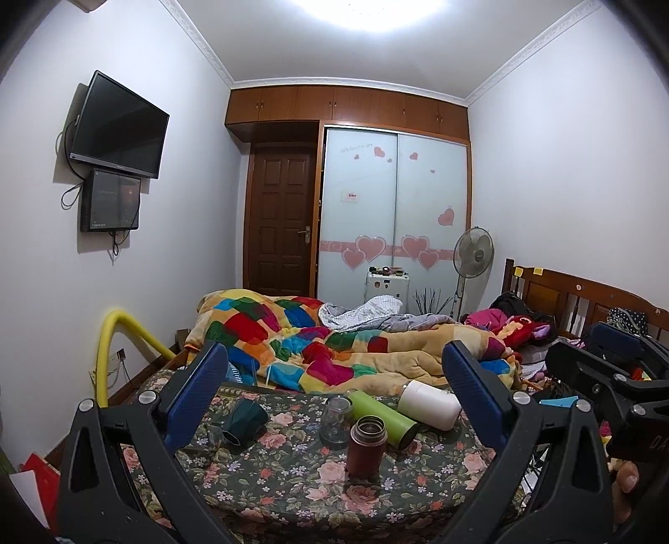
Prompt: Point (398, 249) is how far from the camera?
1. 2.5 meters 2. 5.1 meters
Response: 1.

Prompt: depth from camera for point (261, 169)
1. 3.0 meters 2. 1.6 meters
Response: 1.

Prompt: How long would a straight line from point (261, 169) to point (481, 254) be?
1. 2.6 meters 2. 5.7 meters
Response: 1.

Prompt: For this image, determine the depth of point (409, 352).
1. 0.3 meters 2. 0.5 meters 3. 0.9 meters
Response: 3.

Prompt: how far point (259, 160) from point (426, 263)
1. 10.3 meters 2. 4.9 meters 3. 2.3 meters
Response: 3.

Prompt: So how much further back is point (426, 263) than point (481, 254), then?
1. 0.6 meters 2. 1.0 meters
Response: 1.

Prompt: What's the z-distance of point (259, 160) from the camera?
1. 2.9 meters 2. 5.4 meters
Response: 1.

